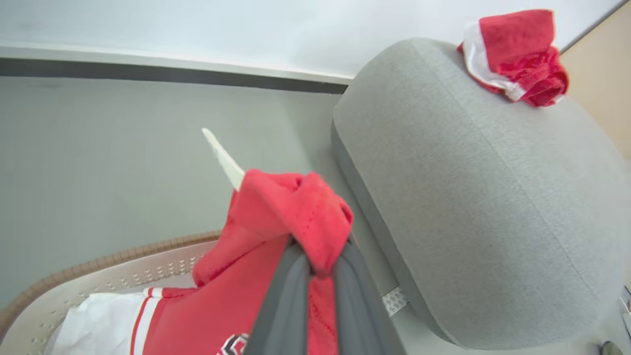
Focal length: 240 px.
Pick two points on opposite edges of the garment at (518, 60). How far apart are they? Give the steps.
Physical span: about 14.4 cm
Edge pixels: (469, 73), (558, 51)
Span in the image = sqrt((558 - 469)^2 + (73 - 51)^2) = 92 px
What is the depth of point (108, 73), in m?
0.472
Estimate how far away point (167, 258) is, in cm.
26.8
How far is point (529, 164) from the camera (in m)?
0.326
